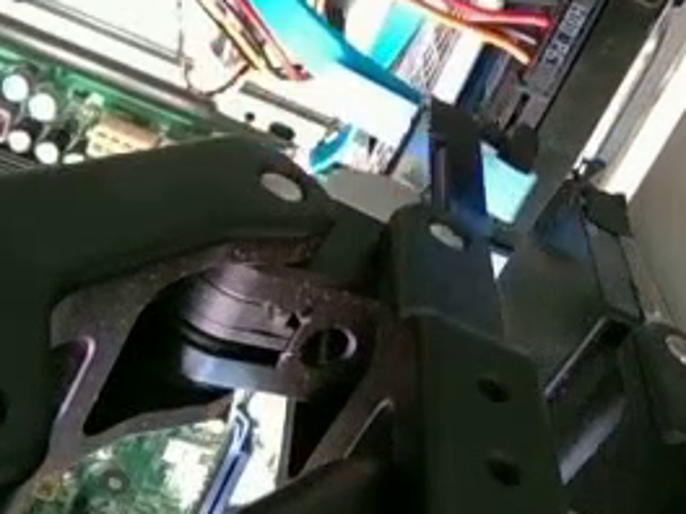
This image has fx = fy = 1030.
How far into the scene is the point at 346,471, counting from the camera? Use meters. 0.086 meters
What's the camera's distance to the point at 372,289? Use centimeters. 11.5 centimeters
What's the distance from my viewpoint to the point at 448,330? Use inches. 3.9 inches
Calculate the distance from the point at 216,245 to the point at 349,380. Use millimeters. 26 millimeters
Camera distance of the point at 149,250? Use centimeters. 9.4 centimeters
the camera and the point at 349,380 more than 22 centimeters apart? no
